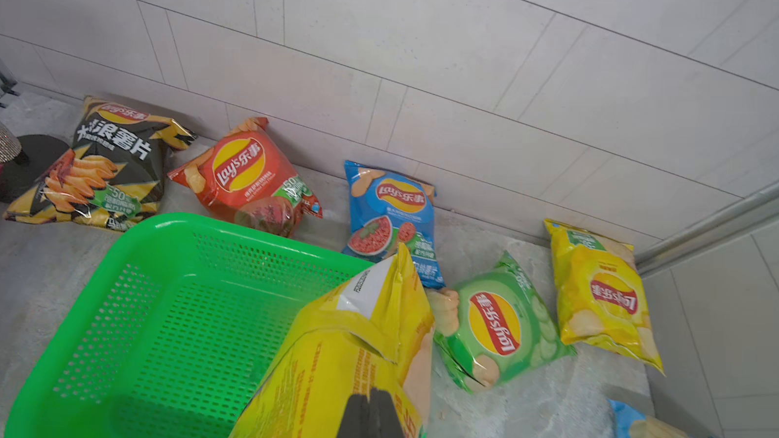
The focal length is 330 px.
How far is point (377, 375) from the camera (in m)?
0.109
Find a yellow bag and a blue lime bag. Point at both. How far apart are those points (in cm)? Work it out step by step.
Yellow bag: at (601, 296), depth ≈ 49.4 cm
Blue lime bag: at (389, 200), depth ≈ 48.2 cm
Offset across the image ≈ 34.7 cm
Depth offset = 49.4 - 48.2 = 1.2 cm
Total distance = √(offset across the image² + depth offset²) = √(34.7² + 1.2²) = 34.7 cm
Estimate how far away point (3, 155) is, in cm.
41.0
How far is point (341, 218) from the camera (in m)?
0.556
